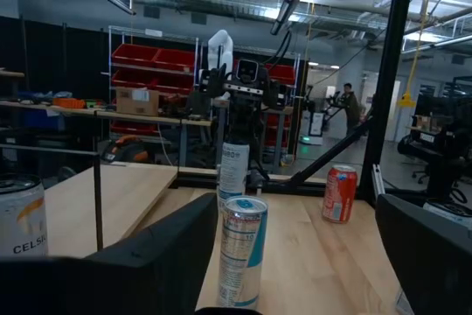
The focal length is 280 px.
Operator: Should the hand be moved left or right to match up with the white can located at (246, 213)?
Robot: Left.
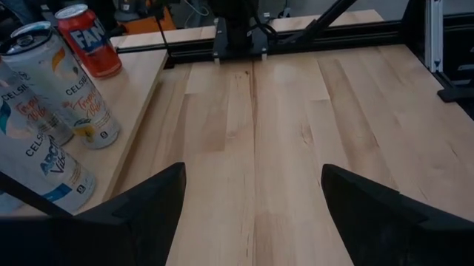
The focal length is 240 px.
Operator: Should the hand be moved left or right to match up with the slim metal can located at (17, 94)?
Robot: Left.
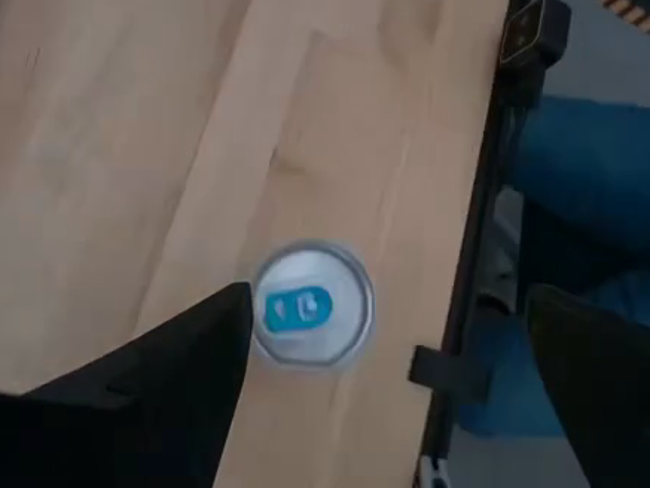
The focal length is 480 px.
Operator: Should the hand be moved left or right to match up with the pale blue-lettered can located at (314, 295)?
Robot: Left.
